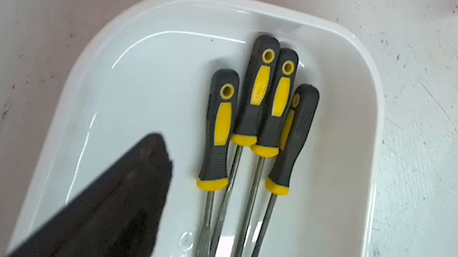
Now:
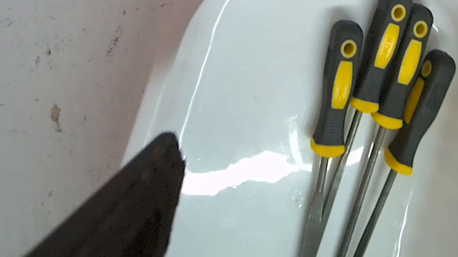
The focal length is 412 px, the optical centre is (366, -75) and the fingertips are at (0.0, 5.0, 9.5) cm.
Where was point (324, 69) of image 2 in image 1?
[206, 113]
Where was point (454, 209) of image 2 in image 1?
[326, 218]
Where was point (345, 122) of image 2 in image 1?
[227, 157]
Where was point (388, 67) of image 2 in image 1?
[262, 103]
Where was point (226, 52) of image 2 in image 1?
[113, 110]
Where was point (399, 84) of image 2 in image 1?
[273, 117]
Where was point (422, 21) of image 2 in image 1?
[289, 61]
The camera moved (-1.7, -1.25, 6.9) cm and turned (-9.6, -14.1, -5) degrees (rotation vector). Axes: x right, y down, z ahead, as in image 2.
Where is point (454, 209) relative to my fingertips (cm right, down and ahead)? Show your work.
Match in image 1: (326, 218)
Lens distortion: small
Without the rotation = (326, 218) rotated by (9.6, 14.1, 5) degrees = (407, 124)
Disparity in y = 124 - 209 = -85 px
Pixels from centre = 124 - (-75) = 199 px
Depth = (focal length × move down - pixels from centre × move ahead) / disparity = (412 × (-1.25) - 199 × 6.9) / (-85) = (-515 - 1373.1) / (-85) = -1888.1 / (-85) = 22.2 cm
Right of the camera ≈ 4.7 cm
Down from the camera ≈ 14.4 cm
From the fingertips = (right, down, depth) - fingertips = (4.7, 14.4, 22.2) - (0.0, 5.0, 9.5) = (4.7, 9.4, 12.7) cm
Between the fingers? no
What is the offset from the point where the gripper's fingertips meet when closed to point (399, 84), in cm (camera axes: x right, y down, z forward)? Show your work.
Match in image 1: (273, 117)
Lens distortion: small, but non-square pixels can throw off triangulation
Depth by eye ≈ 21.5 cm
Right of the camera ≈ 1.7 cm
Down from the camera ≈ 7.8 cm
From the fingertips = (right, down, depth) - fingertips = (1.7, 7.8, 21.5) - (0.0, 5.0, 9.5) = (1.7, 2.8, 12.0) cm
Between the fingers? no
